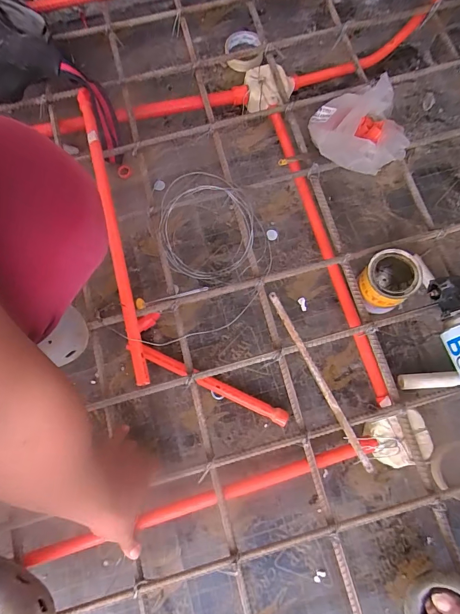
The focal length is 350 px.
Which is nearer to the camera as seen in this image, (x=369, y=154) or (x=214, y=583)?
(x=214, y=583)

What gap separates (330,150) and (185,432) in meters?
0.575

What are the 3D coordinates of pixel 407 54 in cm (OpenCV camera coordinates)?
(41.9, -59.6, 83.8)

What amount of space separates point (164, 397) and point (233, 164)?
0.499 meters

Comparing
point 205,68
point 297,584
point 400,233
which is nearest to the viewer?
point 297,584

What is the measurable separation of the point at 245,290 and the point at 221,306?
0.183 feet

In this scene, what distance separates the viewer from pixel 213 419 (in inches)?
24.63

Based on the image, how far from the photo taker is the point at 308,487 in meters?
0.595

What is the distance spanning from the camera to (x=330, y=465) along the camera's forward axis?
59.9 cm

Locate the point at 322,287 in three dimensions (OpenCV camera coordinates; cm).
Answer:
(17.7, -3.8, 68.1)

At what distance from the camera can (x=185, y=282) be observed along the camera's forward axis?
68.4 centimetres

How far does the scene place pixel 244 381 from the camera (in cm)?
64.1

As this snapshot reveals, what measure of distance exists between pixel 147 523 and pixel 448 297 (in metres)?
0.596

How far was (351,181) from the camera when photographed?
2.421 feet

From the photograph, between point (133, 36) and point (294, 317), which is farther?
point (133, 36)

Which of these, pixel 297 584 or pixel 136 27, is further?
pixel 136 27

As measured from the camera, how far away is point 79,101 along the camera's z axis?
69.4 centimetres

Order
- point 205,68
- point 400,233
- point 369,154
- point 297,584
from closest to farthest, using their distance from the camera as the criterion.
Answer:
1. point 297,584
2. point 369,154
3. point 400,233
4. point 205,68

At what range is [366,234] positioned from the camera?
0.701m

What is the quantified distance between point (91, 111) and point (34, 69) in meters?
0.126

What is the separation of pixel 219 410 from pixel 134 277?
0.303 meters

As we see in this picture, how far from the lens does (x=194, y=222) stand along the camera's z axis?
28.27 inches

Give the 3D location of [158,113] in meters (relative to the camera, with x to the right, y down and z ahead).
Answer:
(-0.158, -0.427, 0.782)
